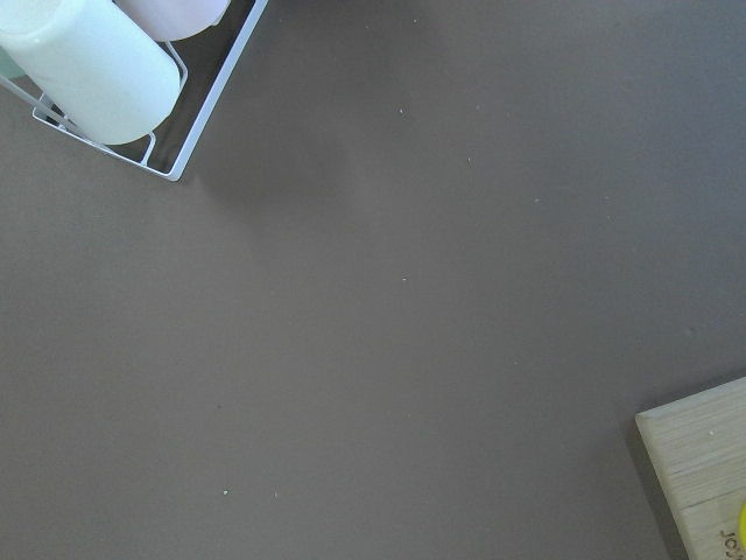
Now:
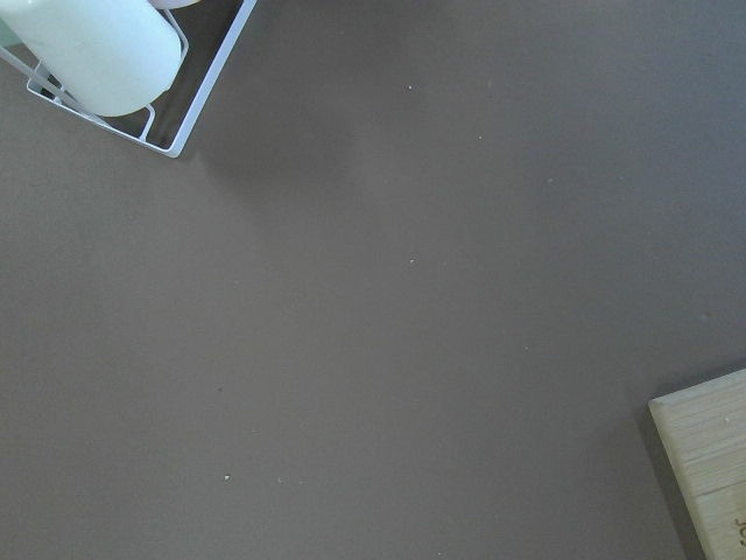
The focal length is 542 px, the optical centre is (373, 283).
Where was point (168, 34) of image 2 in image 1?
[167, 65]
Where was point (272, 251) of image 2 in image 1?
[268, 270]
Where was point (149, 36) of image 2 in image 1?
[149, 69]
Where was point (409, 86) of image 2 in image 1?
[400, 111]
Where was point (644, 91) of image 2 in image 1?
[627, 114]
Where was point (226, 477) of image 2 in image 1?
[225, 492]
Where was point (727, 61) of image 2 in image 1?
[708, 84]
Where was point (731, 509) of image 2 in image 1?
[716, 520]
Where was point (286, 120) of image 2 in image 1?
[281, 144]
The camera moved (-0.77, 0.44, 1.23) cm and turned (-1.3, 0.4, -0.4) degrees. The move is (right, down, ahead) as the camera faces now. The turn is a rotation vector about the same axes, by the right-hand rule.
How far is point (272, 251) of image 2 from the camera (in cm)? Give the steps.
Match in image 1: (268, 270)
Lens distortion: small
With the camera's turn undone = (268, 270) rotated by (1.3, -0.4, 0.4) degrees = (264, 257)
Parallax in x = 264 - 272 = -8 px, too small to triangulate
Depth by eye: about 40.4 cm
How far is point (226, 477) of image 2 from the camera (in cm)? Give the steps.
Match in image 1: (225, 492)
Lens distortion: small
With the camera's turn undone = (225, 492) rotated by (1.3, -0.4, 0.4) degrees = (221, 477)
Parallax in x = 221 - 226 = -5 px, too small to triangulate
Depth by eye: about 38.9 cm
